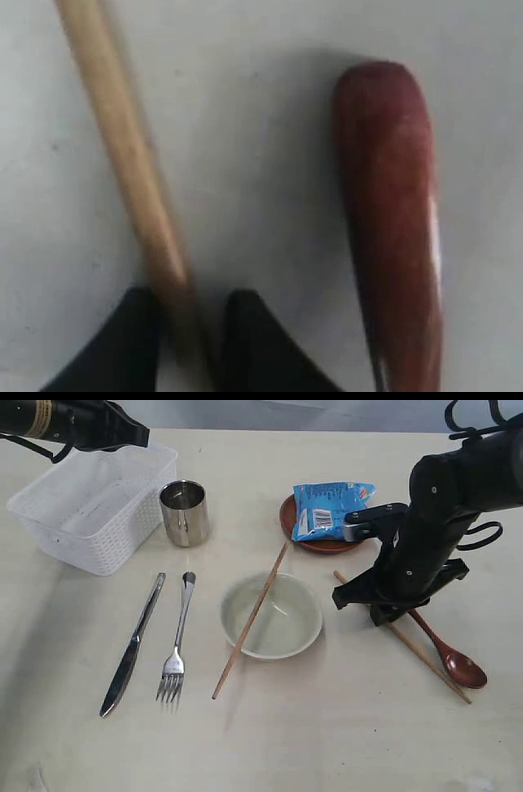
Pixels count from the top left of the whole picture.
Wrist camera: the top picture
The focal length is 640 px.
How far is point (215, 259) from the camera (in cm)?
12.0
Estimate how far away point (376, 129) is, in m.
0.105
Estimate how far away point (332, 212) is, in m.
0.117
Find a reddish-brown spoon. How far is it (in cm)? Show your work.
Location: (394, 215)
Opposite edges: (354, 265), (439, 252)
Apparent size = sqrt((439 - 354)^2 + (265 - 252)^2) = 86 px
Actual size: about 1.5 cm
Distance from the camera = focal length * actual size / apparent size = 640 * 1.5 / 86 = 11.2 cm
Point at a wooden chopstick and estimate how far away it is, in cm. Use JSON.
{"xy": [112, 111], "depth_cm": 11.2}
